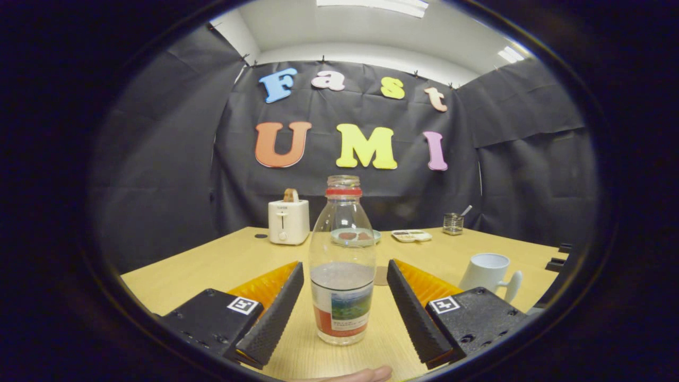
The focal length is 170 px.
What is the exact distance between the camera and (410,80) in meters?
1.011

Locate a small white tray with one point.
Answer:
[410,235]

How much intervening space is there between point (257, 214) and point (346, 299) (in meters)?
0.821

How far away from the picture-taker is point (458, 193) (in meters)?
0.974

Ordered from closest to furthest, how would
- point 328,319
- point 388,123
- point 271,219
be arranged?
1. point 328,319
2. point 271,219
3. point 388,123

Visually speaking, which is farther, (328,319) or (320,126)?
(320,126)

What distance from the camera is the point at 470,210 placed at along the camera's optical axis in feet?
3.194

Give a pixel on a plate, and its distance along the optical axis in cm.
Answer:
(356, 236), 13.3 cm

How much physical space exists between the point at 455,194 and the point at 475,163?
14.30 inches

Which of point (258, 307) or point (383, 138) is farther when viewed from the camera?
point (383, 138)

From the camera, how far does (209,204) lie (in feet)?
2.405

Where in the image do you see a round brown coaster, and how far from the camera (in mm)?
(380, 276), 324 mm

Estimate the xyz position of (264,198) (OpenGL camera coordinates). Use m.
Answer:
(-0.406, -0.005, -0.815)

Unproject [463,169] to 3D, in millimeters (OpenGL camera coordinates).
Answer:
(824, 226, -990)

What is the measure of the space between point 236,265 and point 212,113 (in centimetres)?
95.7

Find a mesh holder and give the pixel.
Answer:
(452,224)

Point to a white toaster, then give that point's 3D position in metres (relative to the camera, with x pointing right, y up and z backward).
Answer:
[288, 221], at (-0.184, -0.089, -0.543)

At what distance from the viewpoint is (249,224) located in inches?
31.89

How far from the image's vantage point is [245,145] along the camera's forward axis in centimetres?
80.9

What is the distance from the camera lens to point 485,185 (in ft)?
3.143

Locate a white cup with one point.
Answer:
(489, 271)

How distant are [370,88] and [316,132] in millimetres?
553

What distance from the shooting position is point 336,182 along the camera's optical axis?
146 mm
